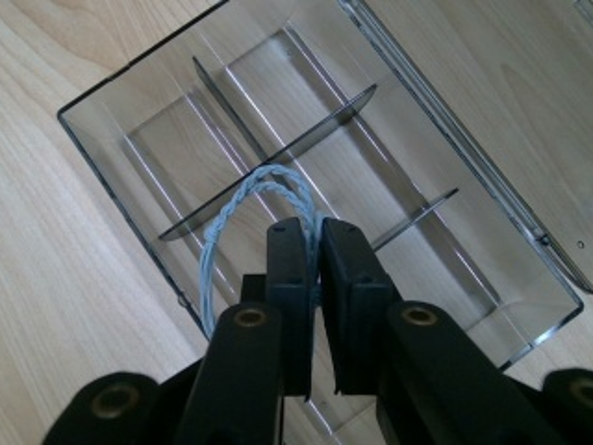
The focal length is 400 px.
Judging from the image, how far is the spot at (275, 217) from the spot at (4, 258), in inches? 5.4
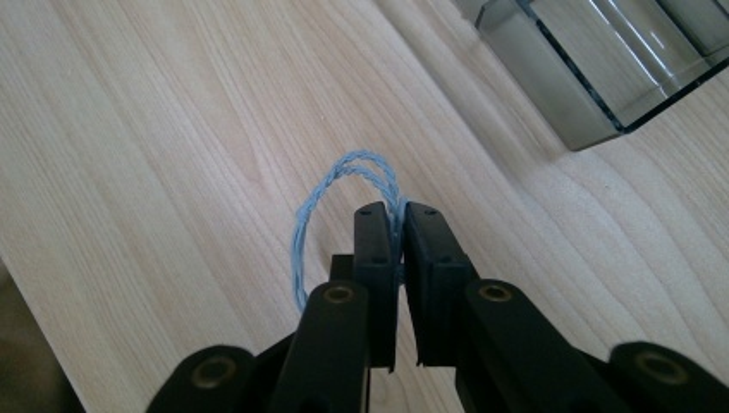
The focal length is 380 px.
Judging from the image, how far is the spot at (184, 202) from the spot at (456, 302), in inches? 5.3
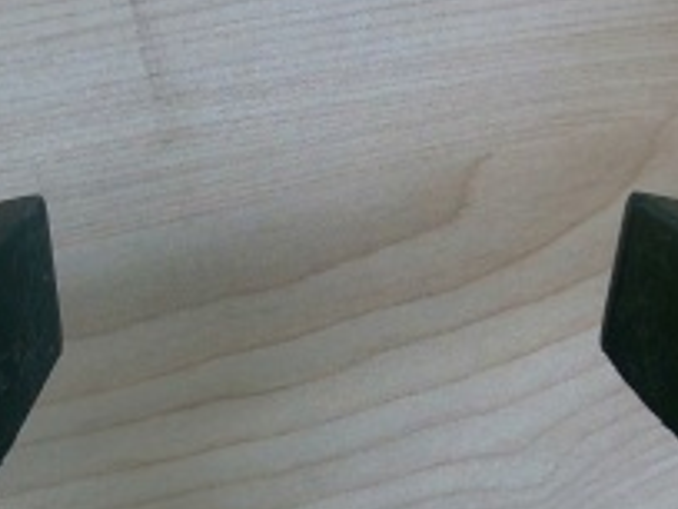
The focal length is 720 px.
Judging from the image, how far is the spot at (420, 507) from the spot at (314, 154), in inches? 3.2
